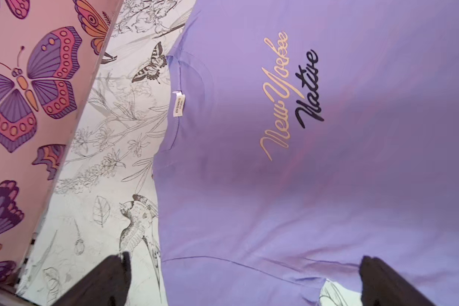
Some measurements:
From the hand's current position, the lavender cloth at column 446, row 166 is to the right.
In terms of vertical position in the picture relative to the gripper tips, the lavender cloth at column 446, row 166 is further up.
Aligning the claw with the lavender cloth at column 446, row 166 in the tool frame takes 9 inches to the right and 3 inches down.
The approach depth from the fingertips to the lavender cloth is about 7 inches.
